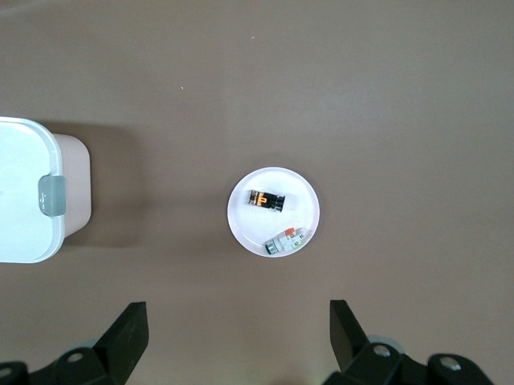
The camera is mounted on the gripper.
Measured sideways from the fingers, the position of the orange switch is 3 centimetres right.
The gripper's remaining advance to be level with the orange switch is 45 centimetres.
